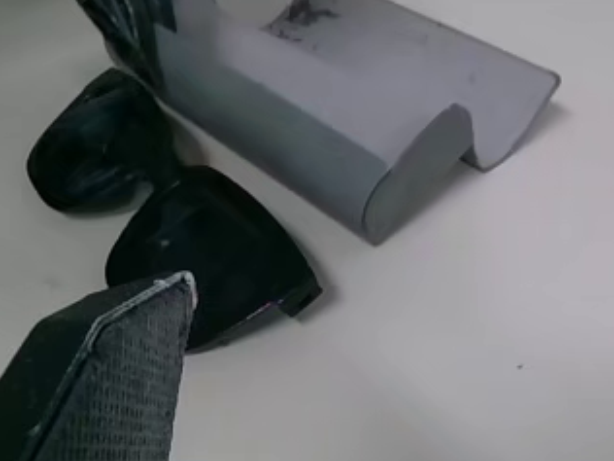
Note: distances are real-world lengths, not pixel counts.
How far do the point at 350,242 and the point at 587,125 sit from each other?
12.4cm

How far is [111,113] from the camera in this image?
11.10 inches

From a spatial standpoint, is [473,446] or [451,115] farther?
[451,115]

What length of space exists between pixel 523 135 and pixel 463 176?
0.04 m

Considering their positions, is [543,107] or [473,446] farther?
[543,107]

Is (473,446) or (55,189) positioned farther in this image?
(55,189)

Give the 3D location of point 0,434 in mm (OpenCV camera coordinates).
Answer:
(-25, 17, 64)

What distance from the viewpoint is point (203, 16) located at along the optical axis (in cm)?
33.4

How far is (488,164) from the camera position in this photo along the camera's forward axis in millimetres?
294

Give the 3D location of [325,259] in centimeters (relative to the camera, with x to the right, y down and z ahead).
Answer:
(0.7, 1.0, 26.2)

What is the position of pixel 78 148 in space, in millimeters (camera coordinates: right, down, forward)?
(-79, -29, 279)

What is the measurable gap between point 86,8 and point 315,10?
0.12 m

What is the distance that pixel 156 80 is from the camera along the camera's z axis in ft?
1.03

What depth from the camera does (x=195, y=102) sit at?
0.30 metres

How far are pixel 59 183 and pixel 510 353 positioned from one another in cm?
16.4

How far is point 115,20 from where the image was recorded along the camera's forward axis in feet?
1.01

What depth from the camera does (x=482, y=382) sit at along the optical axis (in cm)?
21.8

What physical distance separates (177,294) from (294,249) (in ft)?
0.48

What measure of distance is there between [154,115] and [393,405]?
141mm

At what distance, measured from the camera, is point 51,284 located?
0.26 meters

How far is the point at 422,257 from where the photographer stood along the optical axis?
0.856 ft
